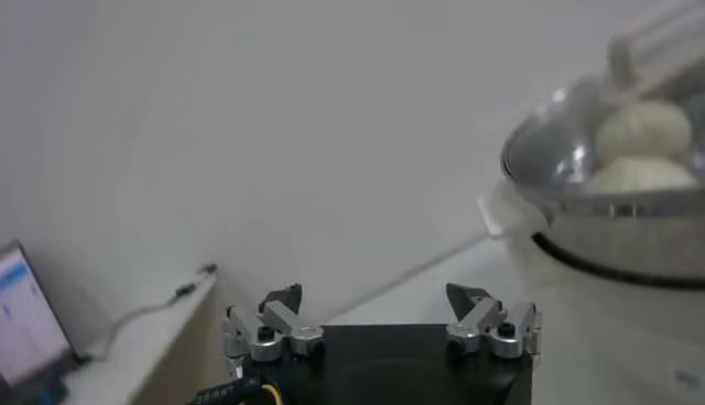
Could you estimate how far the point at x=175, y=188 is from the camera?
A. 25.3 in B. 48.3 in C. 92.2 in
A
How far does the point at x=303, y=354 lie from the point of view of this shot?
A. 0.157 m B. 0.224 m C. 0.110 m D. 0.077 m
A
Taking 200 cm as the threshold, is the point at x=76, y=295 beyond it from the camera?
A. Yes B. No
B
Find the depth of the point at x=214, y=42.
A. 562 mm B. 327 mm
A
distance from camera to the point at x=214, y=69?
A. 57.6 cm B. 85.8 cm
A
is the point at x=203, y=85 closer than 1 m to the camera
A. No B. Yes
B
